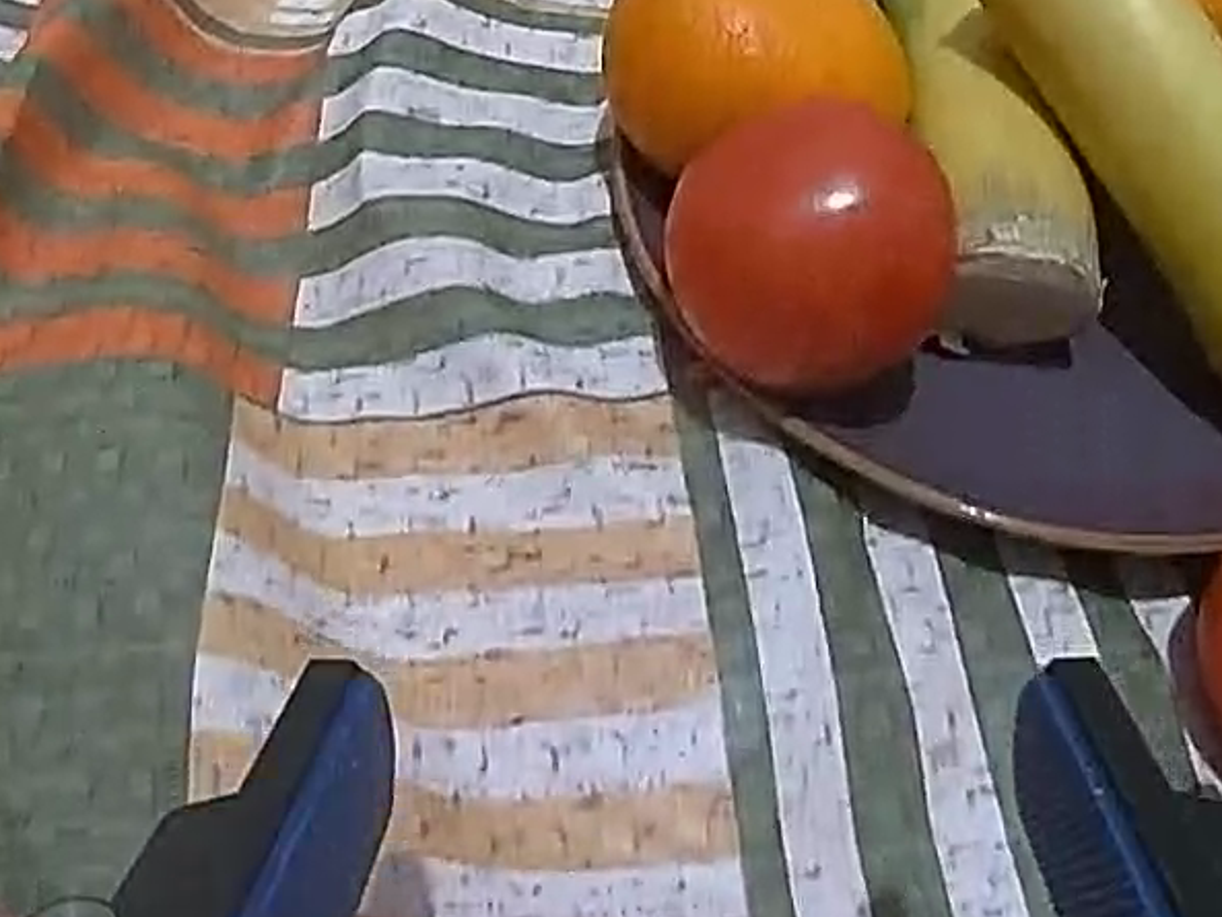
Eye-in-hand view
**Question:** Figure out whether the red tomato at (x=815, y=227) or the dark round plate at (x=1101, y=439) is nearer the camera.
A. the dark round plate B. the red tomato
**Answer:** B. the red tomato

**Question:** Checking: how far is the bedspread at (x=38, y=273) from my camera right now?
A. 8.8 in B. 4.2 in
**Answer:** A. 8.8 in

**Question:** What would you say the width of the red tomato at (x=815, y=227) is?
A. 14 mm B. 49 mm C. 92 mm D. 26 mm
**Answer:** B. 49 mm

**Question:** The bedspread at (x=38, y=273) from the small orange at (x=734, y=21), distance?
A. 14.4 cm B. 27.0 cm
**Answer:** A. 14.4 cm

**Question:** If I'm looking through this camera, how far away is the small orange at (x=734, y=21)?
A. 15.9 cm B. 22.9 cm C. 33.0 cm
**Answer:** B. 22.9 cm

